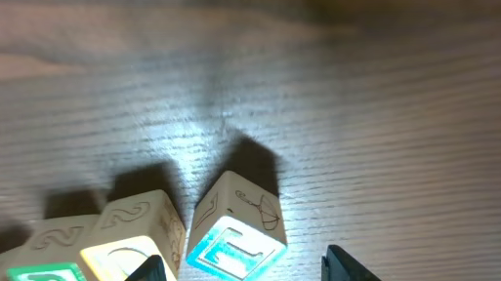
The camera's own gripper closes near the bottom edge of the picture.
The remaining forward travel before the fingers are even with the yellow-faced cube seen at 139,231 is 1.1 inches.
Along where the gripper points, the separation between its tips and the blue-topped cube seen at 236,241 is 1.0 inches.
The side-to-side move that centers the gripper on the yellow-faced cube seen at 139,231 is 1.5 inches to the left.
